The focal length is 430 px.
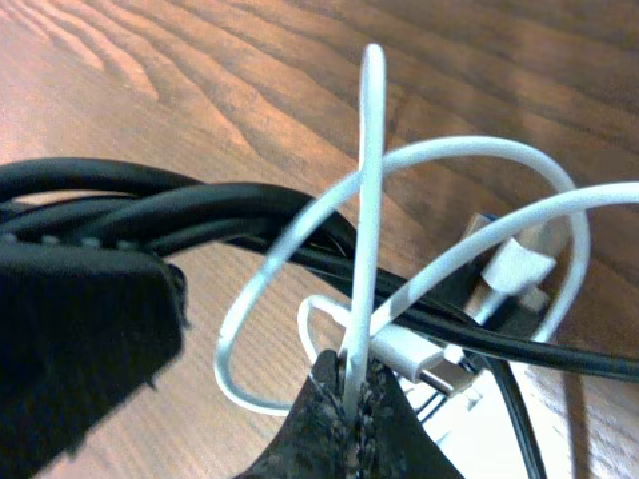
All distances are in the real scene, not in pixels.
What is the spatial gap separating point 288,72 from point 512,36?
3.33 inches

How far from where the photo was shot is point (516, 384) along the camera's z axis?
0.370ft

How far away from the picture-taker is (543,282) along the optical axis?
0.114m

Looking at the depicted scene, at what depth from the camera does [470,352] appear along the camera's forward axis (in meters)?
0.113

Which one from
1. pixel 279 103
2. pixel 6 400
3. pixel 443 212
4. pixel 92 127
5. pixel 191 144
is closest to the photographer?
pixel 6 400

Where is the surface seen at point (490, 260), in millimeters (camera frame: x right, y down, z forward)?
(45, 6, 112)

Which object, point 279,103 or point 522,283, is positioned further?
point 279,103

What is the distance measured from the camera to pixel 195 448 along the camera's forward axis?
0.632 ft

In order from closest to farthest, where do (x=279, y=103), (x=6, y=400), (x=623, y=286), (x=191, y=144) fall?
(x=6, y=400) < (x=623, y=286) < (x=279, y=103) < (x=191, y=144)

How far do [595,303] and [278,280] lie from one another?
0.349 feet

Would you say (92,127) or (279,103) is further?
(92,127)

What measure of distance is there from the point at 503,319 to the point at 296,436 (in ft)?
0.232

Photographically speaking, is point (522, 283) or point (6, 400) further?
point (522, 283)

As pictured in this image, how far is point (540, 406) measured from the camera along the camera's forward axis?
11.3 centimetres

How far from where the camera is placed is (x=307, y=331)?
0.160m

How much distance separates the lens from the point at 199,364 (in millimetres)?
194

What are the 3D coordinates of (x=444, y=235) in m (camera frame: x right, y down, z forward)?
(0.039, -0.001, 0.131)

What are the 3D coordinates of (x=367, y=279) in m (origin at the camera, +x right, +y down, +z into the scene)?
(0.009, 0.008, 0.084)

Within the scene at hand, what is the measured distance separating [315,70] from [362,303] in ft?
0.361

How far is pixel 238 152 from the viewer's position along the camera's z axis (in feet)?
0.608

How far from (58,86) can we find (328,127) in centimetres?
22.1

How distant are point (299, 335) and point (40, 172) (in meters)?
0.118

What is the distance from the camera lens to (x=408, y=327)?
0.101 m
